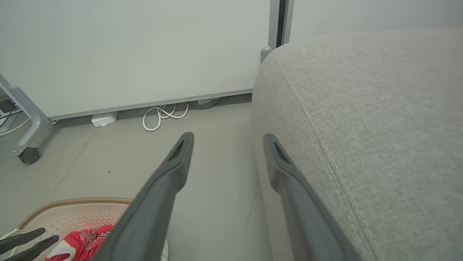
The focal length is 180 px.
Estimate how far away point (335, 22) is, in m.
0.570
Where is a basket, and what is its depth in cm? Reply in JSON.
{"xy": [72, 210], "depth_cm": 35.0}
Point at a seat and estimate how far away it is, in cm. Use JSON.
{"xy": [379, 127], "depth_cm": 15.1}
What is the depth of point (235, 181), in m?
0.513
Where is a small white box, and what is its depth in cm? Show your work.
Position in the image: (103, 118)
Edge pixels: (92, 121), (116, 118)
Span in pixels = sqrt((116 - 92)**2 + (121 - 118)**2) = 24 px
Physical span ~ 9.9 cm
Distance from the camera = focal length * physical span / span in pixels = 180 * 9.9 / 24 = 74.2 cm
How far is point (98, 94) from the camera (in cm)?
67.0
